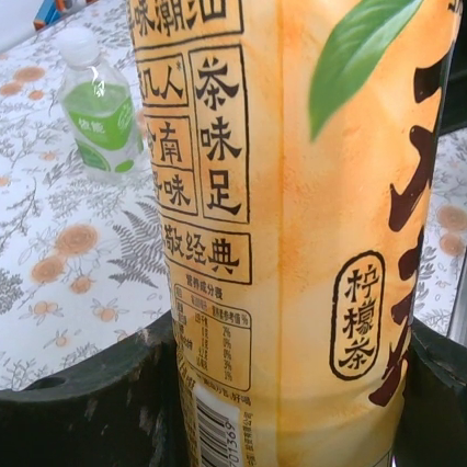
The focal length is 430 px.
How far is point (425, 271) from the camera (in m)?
0.444
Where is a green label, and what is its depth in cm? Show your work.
Location: (109, 132)
Endpoints: (81, 132), (132, 121)
Apparent span = sqrt((132 - 81)^2 + (132 - 121)^2) = 52 px
Physical span: about 5.0 cm
Depth = focal length * physical span / apparent span = 430 * 5.0 / 52 = 41.3 cm
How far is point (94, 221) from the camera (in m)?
0.450
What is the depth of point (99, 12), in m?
0.733
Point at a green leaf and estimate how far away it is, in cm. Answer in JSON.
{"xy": [356, 44], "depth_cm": 5.8}
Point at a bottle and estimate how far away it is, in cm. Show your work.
Location: (93, 93)
Endpoints: (69, 28), (125, 174)
Apparent span = sqrt((125 - 69)^2 + (174 - 28)^2) = 156 px
Physical span: about 14.6 cm
Depth = focal length * physical span / apparent span = 430 * 14.6 / 156 = 40.2 cm
